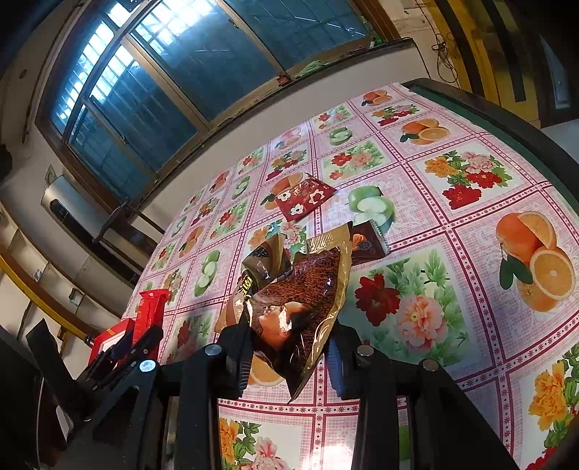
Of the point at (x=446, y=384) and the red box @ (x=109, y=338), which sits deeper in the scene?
Probably the red box @ (x=109, y=338).
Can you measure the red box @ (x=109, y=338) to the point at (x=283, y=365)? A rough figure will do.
Straight line: 558mm.
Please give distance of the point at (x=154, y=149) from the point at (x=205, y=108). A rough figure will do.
590mm or so.
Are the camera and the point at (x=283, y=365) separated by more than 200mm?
No.
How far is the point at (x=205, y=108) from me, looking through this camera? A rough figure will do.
It's 1179mm away.
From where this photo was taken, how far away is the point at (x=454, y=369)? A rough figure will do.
Depth: 91mm.
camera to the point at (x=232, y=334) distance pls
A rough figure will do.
Somewhere near 86mm.
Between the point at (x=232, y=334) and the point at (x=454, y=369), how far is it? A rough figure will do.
130mm or so.
